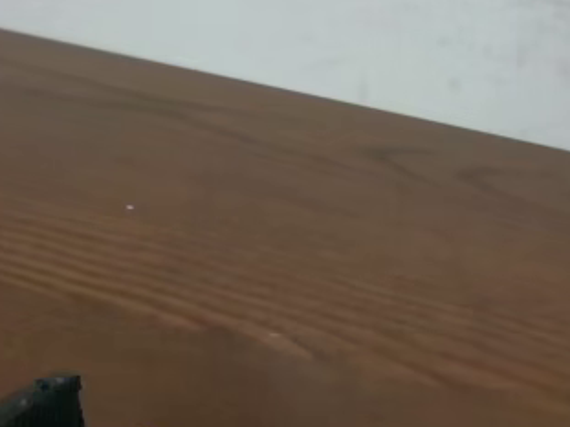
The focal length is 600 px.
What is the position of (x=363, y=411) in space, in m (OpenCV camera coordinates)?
(0.040, 0.099, 0.299)

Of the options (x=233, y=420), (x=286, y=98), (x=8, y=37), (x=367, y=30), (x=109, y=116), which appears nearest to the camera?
(x=233, y=420)

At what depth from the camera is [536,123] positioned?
0.57m

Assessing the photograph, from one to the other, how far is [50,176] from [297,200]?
0.580ft

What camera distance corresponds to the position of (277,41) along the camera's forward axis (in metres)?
0.60

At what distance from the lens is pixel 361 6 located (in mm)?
557

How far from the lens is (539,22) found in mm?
519

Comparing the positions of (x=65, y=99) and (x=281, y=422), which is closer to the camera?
(x=281, y=422)

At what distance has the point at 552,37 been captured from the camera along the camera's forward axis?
523 mm

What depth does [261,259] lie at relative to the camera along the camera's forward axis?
391 mm

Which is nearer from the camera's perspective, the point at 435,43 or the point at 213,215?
the point at 213,215

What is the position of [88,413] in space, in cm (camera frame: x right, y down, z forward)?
(-8.8, 9.1, 28.8)

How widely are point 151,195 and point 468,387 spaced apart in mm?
253

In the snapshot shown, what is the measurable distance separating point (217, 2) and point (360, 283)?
351 millimetres

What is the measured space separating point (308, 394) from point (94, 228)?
0.606 feet

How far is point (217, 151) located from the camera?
50.3 centimetres

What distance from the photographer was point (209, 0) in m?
0.60

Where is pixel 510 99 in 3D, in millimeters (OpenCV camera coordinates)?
(224, -113, 565)

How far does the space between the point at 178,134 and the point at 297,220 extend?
0.15 m

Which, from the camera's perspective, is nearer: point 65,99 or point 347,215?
point 347,215

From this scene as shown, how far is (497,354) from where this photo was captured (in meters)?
0.34

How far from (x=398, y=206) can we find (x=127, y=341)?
0.23 meters

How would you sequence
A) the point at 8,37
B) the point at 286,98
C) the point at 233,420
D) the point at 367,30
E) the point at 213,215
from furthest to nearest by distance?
the point at 8,37
the point at 286,98
the point at 367,30
the point at 213,215
the point at 233,420
